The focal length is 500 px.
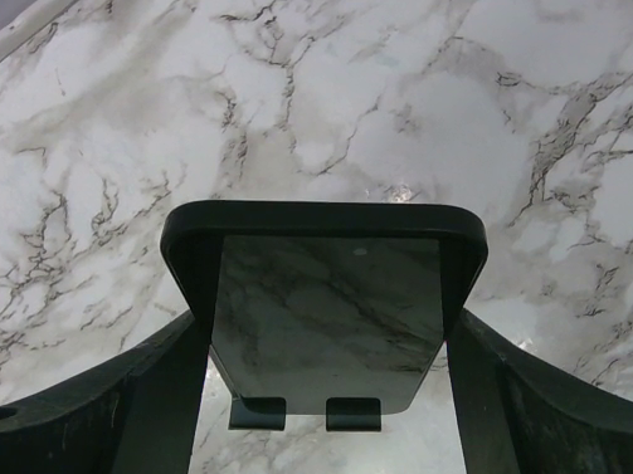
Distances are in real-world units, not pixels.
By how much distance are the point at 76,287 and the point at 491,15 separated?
26.9 centimetres

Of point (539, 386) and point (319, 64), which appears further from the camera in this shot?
point (319, 64)

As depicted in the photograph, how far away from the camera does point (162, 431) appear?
0.110 meters

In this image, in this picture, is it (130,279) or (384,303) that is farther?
(130,279)

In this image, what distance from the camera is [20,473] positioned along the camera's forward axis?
0.064 m

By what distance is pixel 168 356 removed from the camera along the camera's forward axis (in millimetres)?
113

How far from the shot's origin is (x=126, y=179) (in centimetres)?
27.1

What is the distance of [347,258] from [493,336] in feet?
0.130

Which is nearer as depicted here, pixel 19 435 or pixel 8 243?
pixel 19 435

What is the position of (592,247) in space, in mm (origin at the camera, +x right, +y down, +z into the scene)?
(154, 5, 264)

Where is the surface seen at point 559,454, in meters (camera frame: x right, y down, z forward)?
(0.034, 0.031, 0.066)

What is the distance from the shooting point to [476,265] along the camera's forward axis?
109 mm

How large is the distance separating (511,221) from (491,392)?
18.6 centimetres

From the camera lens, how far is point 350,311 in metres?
0.132

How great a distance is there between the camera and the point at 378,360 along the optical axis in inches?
6.45

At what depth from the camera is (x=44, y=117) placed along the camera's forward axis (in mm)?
273

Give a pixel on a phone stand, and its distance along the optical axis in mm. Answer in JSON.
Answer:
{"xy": [321, 219], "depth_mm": 102}

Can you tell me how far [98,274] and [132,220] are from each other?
1.34 inches
